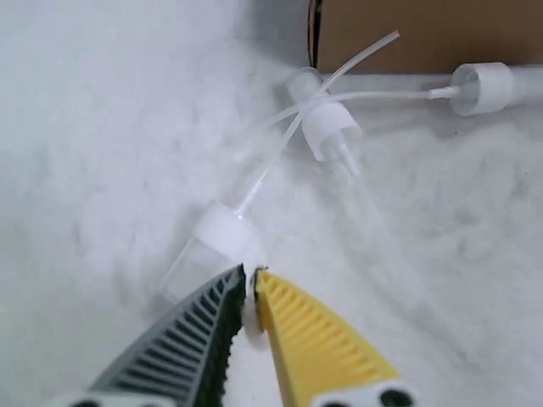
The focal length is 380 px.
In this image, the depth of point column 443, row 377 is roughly 149 mm.
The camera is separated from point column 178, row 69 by 182 mm.
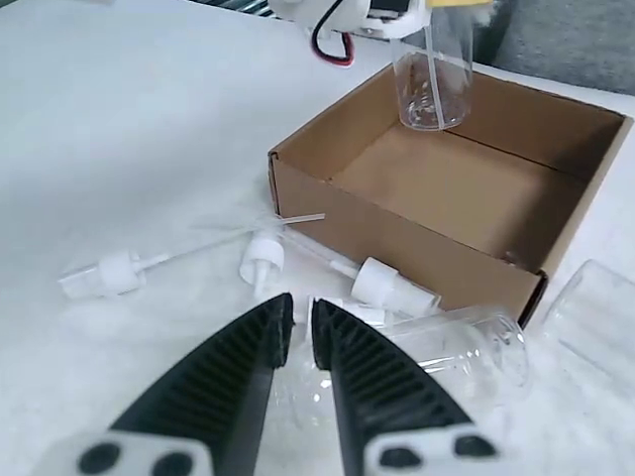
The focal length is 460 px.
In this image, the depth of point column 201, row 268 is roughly 268 mm.
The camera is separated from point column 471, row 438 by 81 mm.
